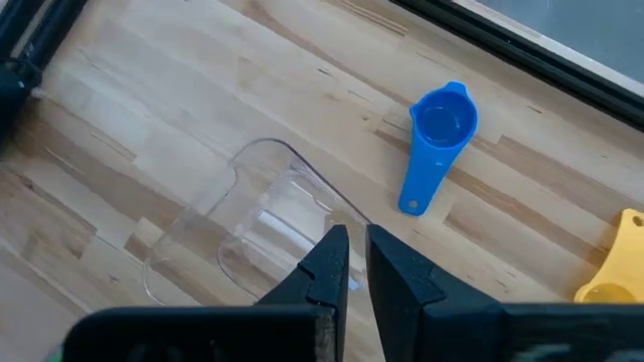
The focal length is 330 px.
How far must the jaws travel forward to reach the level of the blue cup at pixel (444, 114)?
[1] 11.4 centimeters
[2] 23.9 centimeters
[2] 23.9 centimeters

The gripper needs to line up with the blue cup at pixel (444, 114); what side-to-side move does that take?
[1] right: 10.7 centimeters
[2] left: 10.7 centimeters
[1] right: 10.7 centimeters

